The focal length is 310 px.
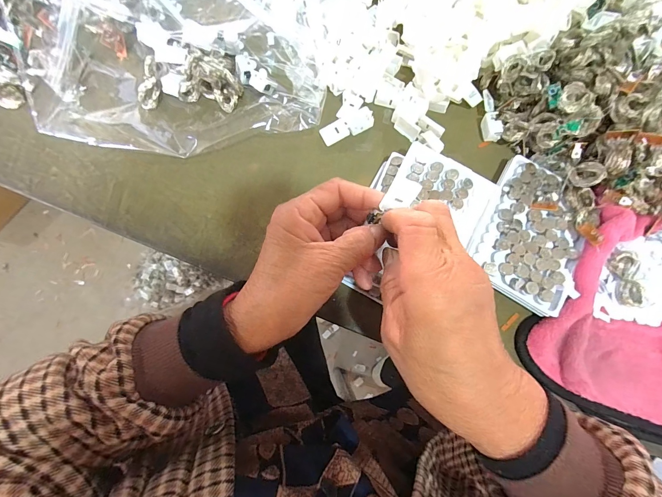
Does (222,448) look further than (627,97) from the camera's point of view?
No

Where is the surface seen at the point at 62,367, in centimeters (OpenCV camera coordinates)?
(-19.1, 8.5, 21.9)

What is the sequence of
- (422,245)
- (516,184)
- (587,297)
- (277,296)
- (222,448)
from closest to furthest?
(422,245), (277,296), (222,448), (587,297), (516,184)

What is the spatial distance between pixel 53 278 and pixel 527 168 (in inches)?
49.31

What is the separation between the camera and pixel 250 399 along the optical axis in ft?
1.245

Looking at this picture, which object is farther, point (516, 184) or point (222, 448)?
point (516, 184)

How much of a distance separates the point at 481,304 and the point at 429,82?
0.815ft

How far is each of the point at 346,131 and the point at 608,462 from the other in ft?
1.046

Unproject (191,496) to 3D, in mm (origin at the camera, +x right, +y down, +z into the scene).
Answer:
(-88, 157, 196)

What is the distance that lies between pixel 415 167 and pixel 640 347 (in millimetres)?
257

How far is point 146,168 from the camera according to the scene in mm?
305

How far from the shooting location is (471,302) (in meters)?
0.167

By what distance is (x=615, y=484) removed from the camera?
174mm

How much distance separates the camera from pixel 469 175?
0.294 meters

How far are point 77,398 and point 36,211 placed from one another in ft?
3.655

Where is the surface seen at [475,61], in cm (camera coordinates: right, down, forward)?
(14.3, -18.6, 31.0)

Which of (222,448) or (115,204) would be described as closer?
(222,448)

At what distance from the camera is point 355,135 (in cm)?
32.7

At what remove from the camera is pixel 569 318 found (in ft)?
0.886

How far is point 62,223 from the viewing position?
1.019 metres

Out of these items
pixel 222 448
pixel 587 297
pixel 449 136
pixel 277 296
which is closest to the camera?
pixel 277 296

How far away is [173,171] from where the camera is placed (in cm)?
30.7

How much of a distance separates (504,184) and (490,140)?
57mm
